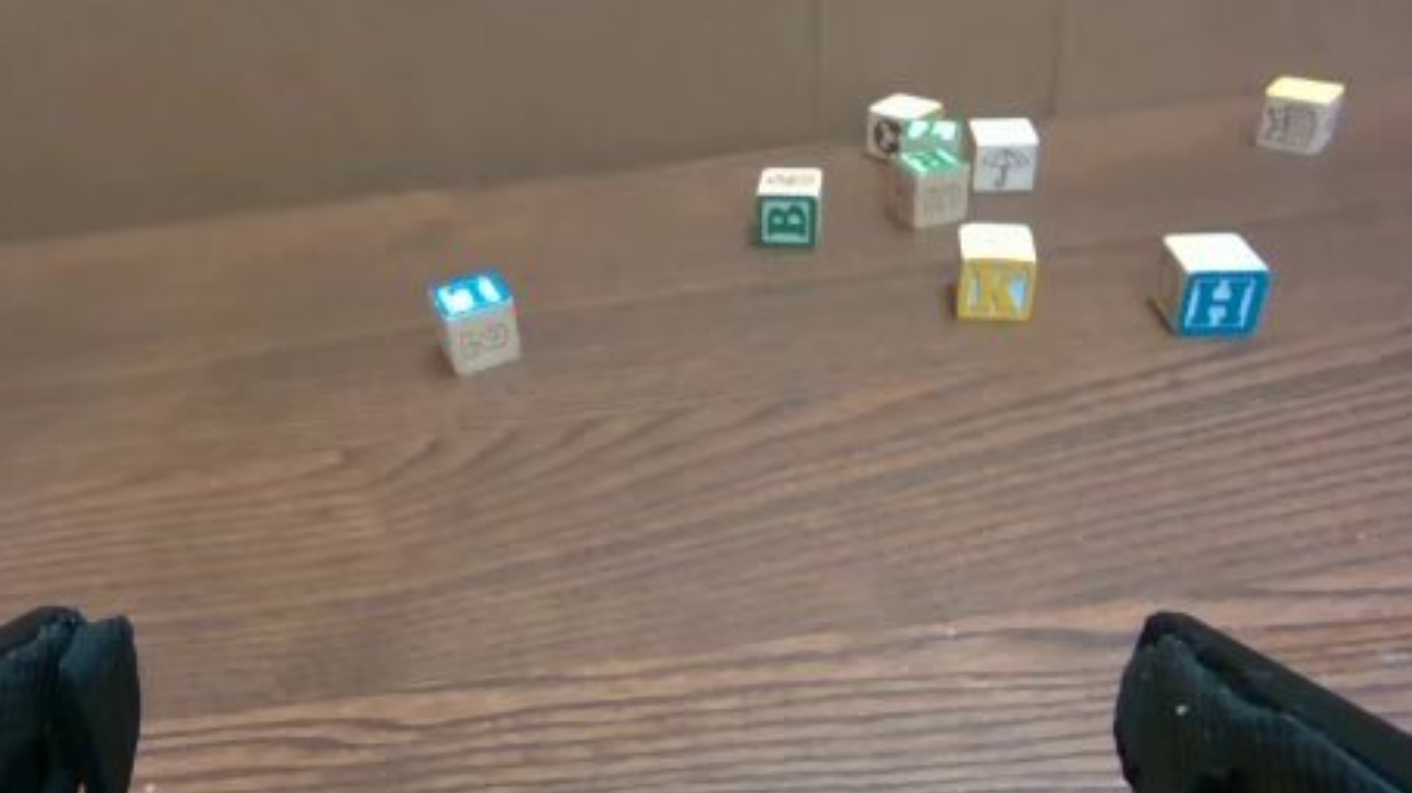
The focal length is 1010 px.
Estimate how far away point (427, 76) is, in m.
0.612
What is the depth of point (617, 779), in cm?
26.7
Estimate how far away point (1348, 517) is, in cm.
31.8
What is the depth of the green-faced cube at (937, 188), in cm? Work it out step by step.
True size ≈ 3.8 cm
Edges: (891, 188), (968, 188)
Size in pixels = 968 − 891 = 77 px
Depth = focal length × true size ÷ size in pixels = 1010 × 3.8 ÷ 77 = 49.8 cm
